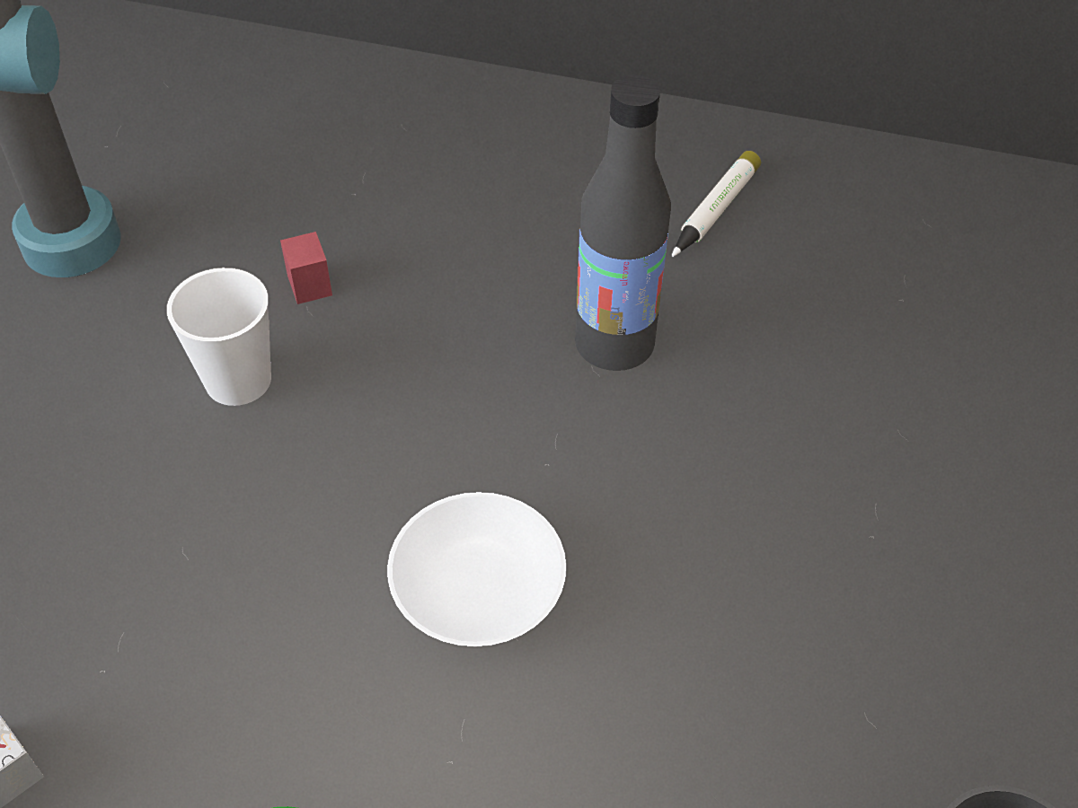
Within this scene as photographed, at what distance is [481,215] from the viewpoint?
3.450 ft

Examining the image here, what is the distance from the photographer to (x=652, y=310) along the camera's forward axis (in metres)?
0.914

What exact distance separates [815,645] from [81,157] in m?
0.723

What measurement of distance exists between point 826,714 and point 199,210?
0.629 meters

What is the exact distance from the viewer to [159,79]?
3.798ft

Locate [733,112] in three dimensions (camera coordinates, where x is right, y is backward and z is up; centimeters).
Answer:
(17.1, -113.5, 25.7)

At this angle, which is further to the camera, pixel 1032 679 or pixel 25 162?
pixel 25 162

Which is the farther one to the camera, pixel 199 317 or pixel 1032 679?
pixel 199 317

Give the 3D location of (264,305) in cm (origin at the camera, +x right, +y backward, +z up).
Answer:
(-18.7, -87.6, 6.7)

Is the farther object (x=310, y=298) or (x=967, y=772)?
(x=310, y=298)

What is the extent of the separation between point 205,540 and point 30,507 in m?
0.125

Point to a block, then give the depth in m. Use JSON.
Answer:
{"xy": [306, 267], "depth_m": 0.963}

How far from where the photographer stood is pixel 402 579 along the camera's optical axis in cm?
81.8

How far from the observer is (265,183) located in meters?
1.073

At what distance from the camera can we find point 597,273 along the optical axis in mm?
878

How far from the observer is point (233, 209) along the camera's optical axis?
105.3 centimetres

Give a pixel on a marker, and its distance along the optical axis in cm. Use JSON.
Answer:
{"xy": [718, 200], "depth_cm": 103.9}

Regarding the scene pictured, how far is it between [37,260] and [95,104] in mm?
213

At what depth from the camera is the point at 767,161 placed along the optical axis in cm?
109.6
